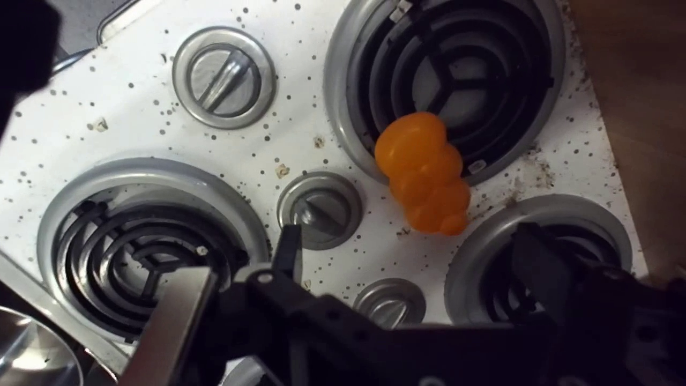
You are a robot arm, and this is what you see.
Query: Which sits closer to the camera, the pot or the orange toy, in this frame? Answer in JSON.
Result: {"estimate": "orange toy"}
Query: what length is the orange toy
Report lengths in inches. No need to be exact. Answer in JSON.
Result: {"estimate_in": 3}
Query: Distance between the orange toy seen at x=423, y=174 and the pot seen at x=32, y=348 please
Report lengths in inches. No need to be exact. Answer in JSON.
Result: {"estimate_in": 13}
Query: narrower than 1 inch, the orange toy? Answer in JSON.
Result: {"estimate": false}
